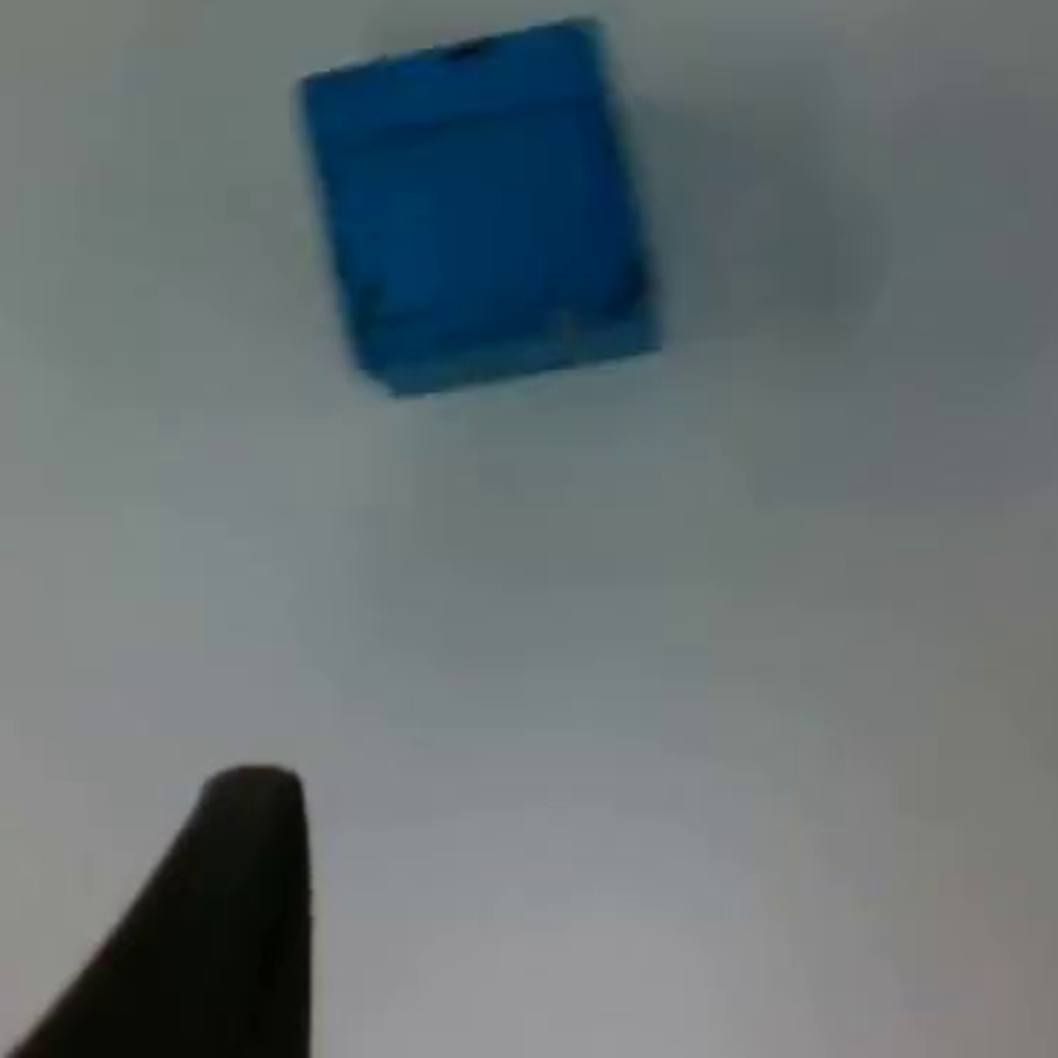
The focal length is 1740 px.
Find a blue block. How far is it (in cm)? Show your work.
Pixel: (474, 176)
Edge pixels: (332, 242), (630, 182)
Size in the image = sqrt((630 - 332)^2 + (242 - 182)^2) = 304 px
Physical size ≈ 4.8 cm
Distance = focal length * physical size / size in the image = 1740 * 4.8 / 304 = 27.5 cm
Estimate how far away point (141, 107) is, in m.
0.337
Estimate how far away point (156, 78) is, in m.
0.338
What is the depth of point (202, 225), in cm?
33.3
